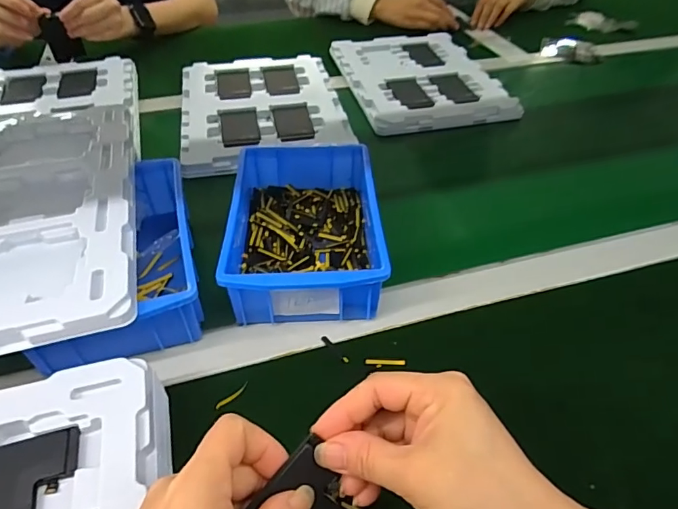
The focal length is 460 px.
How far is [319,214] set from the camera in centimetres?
48.7

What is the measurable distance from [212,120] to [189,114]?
36mm

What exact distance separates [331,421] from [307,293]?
14.6 cm

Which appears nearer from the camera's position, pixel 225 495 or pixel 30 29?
pixel 225 495

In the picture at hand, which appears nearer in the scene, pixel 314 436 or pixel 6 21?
pixel 314 436

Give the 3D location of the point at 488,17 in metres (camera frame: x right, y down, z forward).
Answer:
(0.310, -0.490, 0.956)

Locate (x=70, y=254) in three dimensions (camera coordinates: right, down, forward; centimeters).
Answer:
(-20.5, 0.0, 35.4)

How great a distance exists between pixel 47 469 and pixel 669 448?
404 mm

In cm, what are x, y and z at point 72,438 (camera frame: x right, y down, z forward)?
(-16.1, 11.1, 28.0)

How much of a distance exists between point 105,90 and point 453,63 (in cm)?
54.8

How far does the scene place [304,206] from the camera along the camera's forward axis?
0.489 meters

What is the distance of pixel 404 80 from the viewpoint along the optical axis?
73.0 centimetres

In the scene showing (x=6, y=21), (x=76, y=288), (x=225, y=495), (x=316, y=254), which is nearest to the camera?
(x=225, y=495)

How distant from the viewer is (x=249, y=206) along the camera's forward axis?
48.7cm

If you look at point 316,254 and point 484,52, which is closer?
point 316,254

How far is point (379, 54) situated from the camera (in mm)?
803

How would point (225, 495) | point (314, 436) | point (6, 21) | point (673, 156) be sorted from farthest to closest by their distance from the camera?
point (673, 156) → point (6, 21) → point (314, 436) → point (225, 495)

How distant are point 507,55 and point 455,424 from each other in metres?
0.836

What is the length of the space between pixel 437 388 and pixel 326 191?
31.6 centimetres

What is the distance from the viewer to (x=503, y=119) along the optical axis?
67.1cm

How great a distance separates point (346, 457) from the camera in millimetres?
237

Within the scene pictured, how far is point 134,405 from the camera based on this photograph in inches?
11.25

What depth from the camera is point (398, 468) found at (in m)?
0.220
